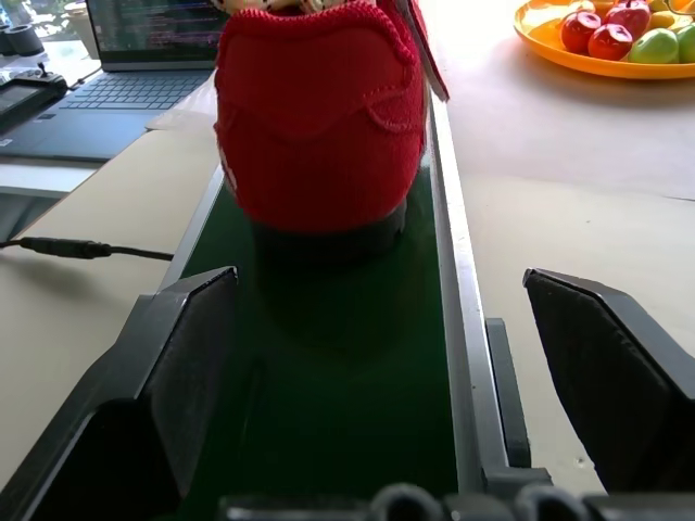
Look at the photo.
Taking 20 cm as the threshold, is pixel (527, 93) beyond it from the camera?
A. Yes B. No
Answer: A
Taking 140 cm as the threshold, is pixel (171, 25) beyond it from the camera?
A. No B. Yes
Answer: A
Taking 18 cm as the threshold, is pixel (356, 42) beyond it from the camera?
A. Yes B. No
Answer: B
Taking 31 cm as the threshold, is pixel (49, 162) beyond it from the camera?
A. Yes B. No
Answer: A
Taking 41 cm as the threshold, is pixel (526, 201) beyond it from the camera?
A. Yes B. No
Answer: B
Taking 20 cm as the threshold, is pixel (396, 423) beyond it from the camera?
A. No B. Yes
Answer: A
